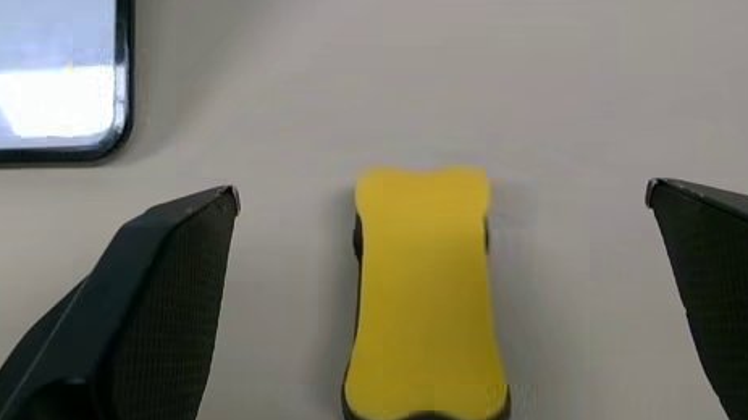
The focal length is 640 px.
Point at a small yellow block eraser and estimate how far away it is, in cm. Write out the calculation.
Position in the image: (427, 299)
Edge pixels: (357, 308), (491, 308)
Size in pixels = 491 − 357 = 134 px
Actual size ≈ 3.3 cm
Distance = focal length × actual size ÷ size in pixels = 640 × 3.3 ÷ 134 = 15.8 cm
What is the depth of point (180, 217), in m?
0.081
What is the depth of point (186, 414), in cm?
7.7
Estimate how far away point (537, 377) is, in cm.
16.5
